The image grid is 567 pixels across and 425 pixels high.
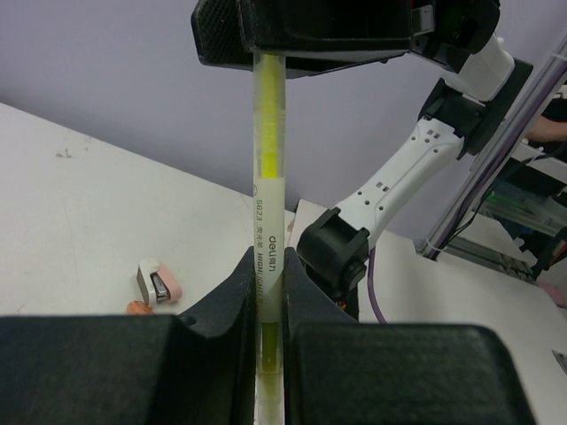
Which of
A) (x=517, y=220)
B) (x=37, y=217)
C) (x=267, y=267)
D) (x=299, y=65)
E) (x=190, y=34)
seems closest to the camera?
(x=267, y=267)

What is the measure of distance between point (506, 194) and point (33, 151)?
1.40 m

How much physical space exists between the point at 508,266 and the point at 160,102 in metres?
0.90

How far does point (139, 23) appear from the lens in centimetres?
63.0

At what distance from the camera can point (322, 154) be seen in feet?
2.34

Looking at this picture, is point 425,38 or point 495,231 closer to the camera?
point 425,38

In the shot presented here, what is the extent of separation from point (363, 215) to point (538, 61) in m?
0.45

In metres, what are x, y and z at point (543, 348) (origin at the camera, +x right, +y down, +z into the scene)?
(0.469, 0.246, 0.630)

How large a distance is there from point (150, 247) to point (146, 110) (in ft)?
1.14

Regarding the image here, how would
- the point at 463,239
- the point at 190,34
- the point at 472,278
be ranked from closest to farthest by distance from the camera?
the point at 190,34 → the point at 472,278 → the point at 463,239

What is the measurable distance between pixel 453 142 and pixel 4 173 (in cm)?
66.1

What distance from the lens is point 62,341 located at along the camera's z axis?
0.107 feet

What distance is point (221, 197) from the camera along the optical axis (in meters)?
0.68

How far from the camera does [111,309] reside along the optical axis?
40.5 cm

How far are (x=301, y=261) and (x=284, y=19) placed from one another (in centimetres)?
38.1

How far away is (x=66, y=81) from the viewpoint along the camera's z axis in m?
0.70

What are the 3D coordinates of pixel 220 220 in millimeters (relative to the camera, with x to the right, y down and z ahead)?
(-124, 9, 622)

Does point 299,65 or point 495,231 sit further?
point 495,231

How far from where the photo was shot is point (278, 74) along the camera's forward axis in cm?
10.1

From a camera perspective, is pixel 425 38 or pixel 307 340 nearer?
pixel 307 340

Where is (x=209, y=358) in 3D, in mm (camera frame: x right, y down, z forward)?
(-11, 21, 50)

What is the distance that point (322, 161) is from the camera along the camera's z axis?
2.358 ft

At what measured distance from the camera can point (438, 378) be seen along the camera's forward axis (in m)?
0.03
